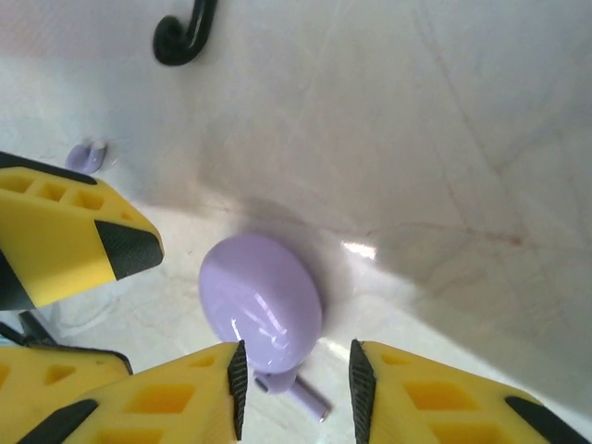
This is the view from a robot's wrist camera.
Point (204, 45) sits 12.0 centimeters from the camera.
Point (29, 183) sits 12.5 centimeters from the camera.
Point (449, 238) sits 8.8 centimeters from the camera.
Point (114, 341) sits 27.6 centimeters from the camera.
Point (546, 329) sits 8.1 centimeters from the camera.
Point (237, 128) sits 12.2 centimeters from the camera.
